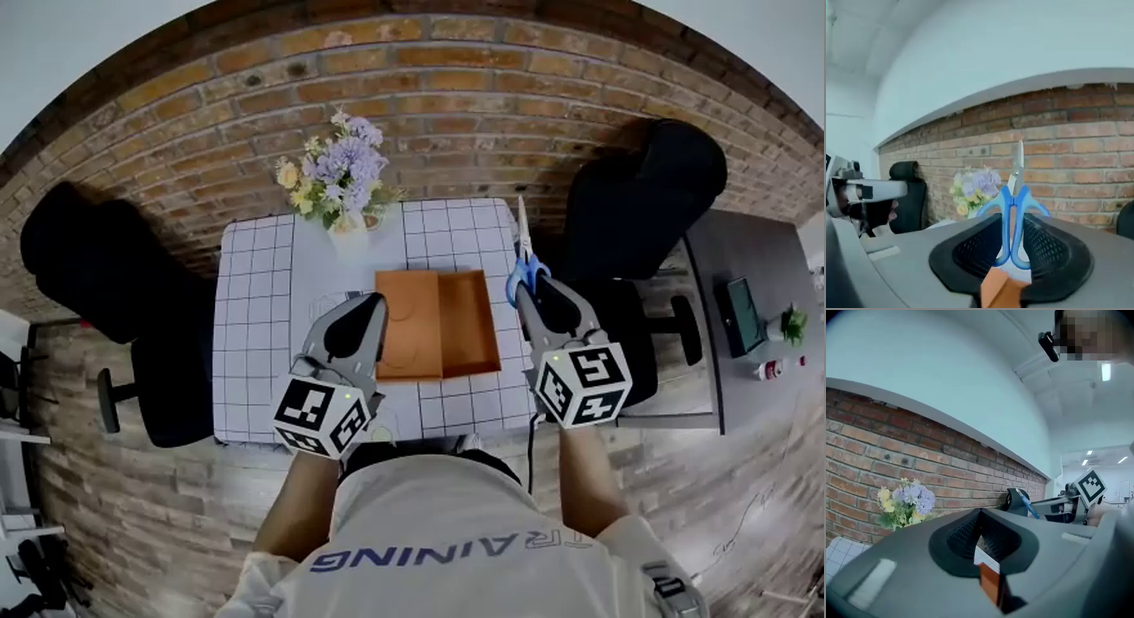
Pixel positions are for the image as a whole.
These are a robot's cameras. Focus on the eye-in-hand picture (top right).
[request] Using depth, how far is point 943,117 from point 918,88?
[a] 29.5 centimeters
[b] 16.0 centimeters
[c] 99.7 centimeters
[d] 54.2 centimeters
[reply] [a]
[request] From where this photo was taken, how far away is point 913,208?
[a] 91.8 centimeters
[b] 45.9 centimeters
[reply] [a]
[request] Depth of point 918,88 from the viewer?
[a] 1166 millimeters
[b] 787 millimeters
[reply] [b]
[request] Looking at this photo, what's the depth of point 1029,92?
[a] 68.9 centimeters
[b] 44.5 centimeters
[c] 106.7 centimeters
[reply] [b]
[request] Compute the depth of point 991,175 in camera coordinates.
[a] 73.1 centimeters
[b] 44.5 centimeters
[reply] [b]
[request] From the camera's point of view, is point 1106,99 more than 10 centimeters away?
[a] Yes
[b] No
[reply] [a]
